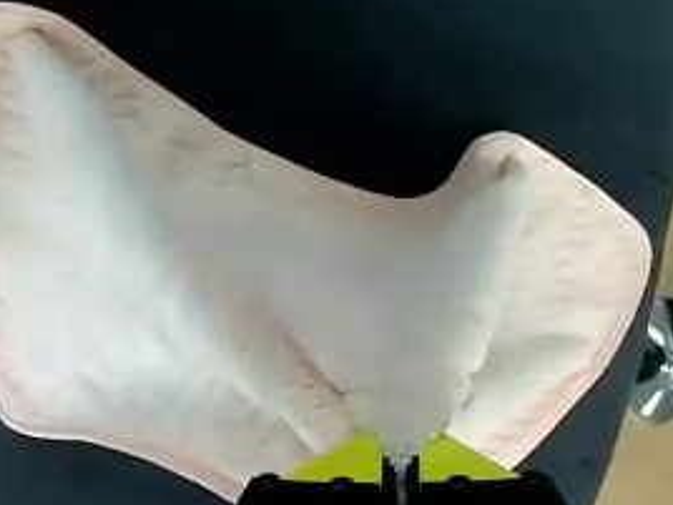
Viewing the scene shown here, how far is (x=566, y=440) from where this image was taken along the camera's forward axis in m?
0.398

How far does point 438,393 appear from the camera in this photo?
29.6cm

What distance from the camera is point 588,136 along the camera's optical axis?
1.397 feet

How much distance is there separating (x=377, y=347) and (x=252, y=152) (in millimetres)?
165

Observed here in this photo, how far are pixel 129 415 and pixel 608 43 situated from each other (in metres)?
0.530

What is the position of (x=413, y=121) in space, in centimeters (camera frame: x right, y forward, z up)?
(5.8, 39.6, 10.1)

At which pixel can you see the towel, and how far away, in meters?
[247,280], 0.351 meters

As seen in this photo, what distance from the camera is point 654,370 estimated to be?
128.5cm

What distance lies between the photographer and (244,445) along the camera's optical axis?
350mm

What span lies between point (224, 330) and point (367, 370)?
0.340 feet

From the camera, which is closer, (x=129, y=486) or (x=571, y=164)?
(x=129, y=486)

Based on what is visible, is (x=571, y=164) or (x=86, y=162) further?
(x=571, y=164)

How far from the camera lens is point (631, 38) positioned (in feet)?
1.473

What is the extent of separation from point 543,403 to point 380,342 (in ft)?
0.560

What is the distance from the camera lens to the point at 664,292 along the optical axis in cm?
135.1

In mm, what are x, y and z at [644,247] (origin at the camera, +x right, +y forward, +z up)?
(273, 416, 4)

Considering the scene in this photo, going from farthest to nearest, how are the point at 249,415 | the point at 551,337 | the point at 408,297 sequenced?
the point at 551,337
the point at 249,415
the point at 408,297

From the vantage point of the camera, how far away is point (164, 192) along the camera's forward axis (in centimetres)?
35.4
